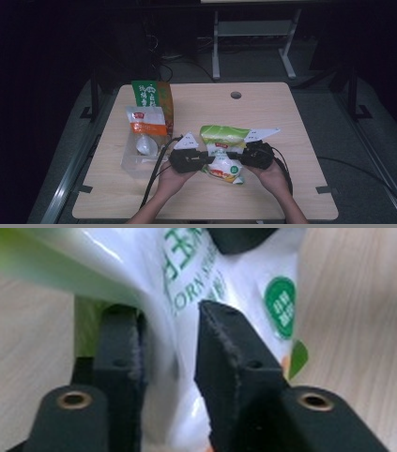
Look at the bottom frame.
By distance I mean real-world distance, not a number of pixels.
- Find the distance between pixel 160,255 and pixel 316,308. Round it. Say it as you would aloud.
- Nineteen centimetres
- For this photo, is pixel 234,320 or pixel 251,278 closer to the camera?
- Pixel 234,320
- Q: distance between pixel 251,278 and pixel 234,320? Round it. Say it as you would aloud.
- Four centimetres
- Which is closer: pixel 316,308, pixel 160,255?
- Pixel 160,255
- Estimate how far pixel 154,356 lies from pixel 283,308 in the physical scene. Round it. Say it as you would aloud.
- Six centimetres
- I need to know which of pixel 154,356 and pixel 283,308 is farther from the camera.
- Pixel 283,308
